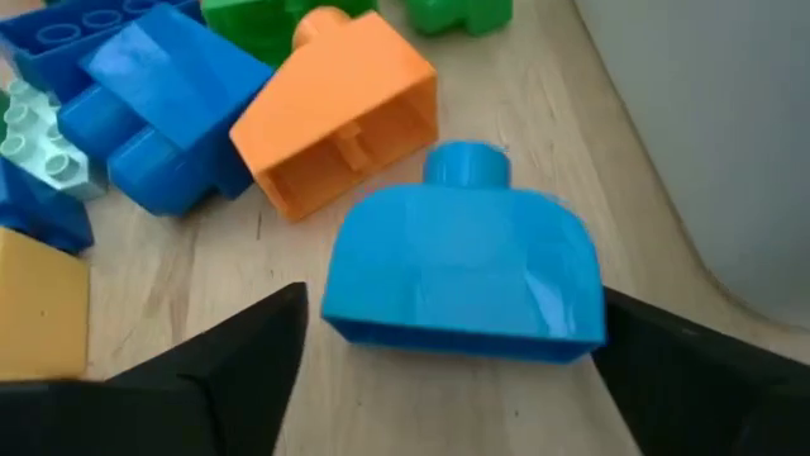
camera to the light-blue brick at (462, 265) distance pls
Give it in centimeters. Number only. 8.6
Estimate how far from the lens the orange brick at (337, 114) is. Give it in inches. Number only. 4.7
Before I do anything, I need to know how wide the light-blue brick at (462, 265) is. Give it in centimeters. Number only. 5.7
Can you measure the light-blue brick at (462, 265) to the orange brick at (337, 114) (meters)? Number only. 0.061
